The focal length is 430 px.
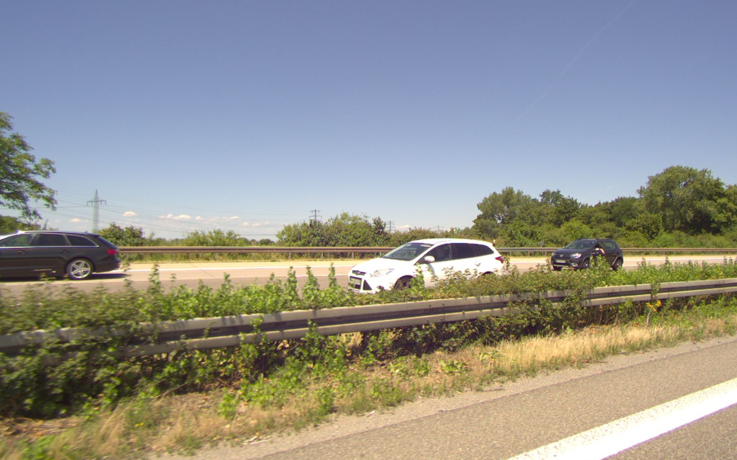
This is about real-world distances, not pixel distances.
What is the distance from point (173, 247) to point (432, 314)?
38.2ft

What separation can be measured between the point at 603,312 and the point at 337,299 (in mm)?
5410

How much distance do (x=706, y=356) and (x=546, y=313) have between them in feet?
6.41

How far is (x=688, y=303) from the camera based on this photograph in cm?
891

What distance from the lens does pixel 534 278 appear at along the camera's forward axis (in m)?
6.49

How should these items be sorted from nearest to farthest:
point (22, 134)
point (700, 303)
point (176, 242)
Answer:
point (700, 303) < point (176, 242) < point (22, 134)

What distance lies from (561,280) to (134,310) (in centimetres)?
589

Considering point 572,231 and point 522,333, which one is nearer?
point 522,333

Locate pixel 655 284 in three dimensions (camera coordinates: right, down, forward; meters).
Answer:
(5.49, 1.00, 8.19)

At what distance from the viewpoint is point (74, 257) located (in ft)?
42.3

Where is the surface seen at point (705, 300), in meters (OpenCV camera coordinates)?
(6.88, 1.39, 8.73)

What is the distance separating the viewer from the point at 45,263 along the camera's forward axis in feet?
41.0

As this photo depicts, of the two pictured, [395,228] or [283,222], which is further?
[395,228]

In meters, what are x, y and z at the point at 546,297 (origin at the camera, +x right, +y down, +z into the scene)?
(2.73, 0.99, 6.56)

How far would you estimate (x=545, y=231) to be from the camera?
3948cm

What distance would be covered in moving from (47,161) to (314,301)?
2358 cm

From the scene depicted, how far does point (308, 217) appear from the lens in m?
27.8

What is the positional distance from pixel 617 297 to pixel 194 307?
7061 mm

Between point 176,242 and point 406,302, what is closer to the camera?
point 406,302

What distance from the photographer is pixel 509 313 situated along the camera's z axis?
6127 mm

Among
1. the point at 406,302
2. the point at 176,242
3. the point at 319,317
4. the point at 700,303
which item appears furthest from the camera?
the point at 176,242

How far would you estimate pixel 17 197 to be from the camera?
2134 cm

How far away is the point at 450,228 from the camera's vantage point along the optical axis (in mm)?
34759
